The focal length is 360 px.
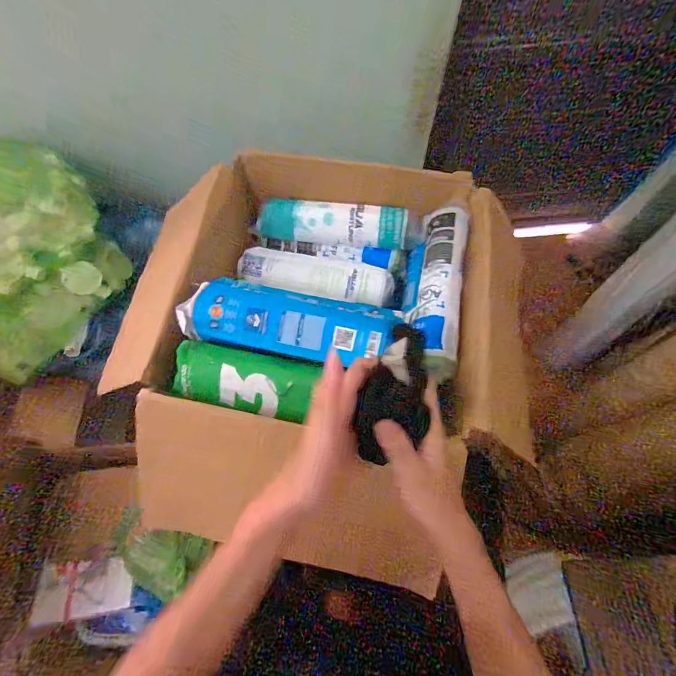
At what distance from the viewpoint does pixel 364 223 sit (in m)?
0.63

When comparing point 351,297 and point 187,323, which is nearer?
point 187,323

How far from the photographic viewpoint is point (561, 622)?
64.8cm

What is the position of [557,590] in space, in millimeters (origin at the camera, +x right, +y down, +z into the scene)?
(406, 467, 667)

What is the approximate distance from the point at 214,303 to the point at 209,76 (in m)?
0.68

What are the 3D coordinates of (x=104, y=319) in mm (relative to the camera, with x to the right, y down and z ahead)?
(-500, -39, 774)

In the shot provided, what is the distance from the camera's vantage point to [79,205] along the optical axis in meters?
0.74

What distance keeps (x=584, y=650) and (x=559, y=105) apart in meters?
0.86

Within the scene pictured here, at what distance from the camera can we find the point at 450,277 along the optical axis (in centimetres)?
53.0

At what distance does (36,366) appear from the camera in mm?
715

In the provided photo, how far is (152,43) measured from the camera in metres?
0.75

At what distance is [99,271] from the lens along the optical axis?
0.76 meters

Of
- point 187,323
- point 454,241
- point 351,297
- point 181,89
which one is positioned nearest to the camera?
point 187,323

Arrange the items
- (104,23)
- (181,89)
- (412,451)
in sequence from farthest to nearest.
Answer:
(181,89)
(104,23)
(412,451)

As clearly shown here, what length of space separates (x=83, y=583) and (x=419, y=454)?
80.6 cm

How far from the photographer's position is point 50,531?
69.7cm

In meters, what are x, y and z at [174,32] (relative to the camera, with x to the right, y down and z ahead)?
(-0.342, -0.637, 0.754)

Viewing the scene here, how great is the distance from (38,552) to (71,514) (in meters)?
0.07

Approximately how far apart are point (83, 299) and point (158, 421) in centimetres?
44.3

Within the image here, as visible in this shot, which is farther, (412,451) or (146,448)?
(146,448)

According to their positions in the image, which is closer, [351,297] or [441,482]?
[441,482]

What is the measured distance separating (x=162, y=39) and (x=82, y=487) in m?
0.95

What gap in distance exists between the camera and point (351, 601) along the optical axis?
1.115 feet
